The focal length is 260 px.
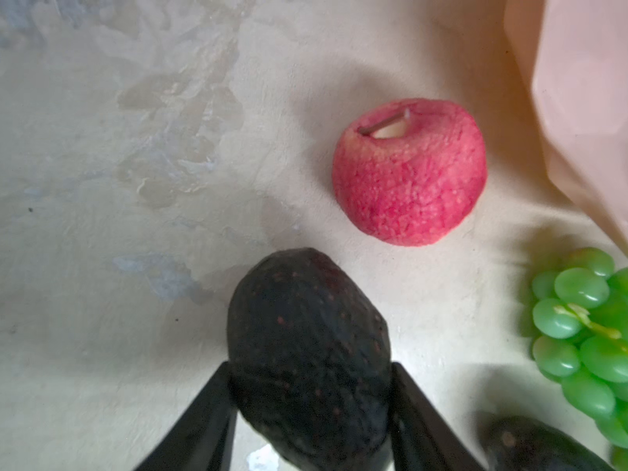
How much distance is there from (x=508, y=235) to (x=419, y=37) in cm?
11.2

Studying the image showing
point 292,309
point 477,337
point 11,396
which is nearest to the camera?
point 292,309

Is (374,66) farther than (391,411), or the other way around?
(374,66)

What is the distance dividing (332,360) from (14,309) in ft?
0.410

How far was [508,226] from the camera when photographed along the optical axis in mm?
151

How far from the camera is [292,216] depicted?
124 mm

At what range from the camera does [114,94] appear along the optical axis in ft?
0.341

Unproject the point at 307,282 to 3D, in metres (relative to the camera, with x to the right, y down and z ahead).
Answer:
(-0.002, 0.014, 0.084)

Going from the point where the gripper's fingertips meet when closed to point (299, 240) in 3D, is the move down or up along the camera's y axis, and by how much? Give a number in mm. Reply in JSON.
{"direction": "up", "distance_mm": 46}

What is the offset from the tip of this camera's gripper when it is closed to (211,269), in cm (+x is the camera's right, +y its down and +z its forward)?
(-4.4, -3.4, 2.2)

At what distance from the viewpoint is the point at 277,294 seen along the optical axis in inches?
3.24

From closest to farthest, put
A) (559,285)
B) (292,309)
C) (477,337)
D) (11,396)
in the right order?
(292,309)
(11,396)
(559,285)
(477,337)

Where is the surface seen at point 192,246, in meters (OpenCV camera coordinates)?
(-0.053, 0.004, 0.115)

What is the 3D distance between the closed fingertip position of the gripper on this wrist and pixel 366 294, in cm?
5.3

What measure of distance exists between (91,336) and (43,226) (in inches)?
1.78

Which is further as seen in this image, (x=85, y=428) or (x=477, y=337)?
(x=477, y=337)

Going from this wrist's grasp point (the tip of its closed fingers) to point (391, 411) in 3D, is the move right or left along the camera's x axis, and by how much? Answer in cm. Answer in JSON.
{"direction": "right", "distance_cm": 2.6}

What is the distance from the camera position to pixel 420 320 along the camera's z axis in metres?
0.143

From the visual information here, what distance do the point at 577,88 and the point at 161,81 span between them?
0.154m

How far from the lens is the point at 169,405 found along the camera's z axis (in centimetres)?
11.8

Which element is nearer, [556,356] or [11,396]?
[11,396]

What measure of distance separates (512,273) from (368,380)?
12.7 cm

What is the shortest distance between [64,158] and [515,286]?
0.229 m

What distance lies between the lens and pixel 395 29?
0.128 meters

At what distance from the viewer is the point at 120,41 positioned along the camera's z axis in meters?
0.103

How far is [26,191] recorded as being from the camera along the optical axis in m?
0.100

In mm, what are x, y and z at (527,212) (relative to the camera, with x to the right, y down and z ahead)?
(123, -13, 153)
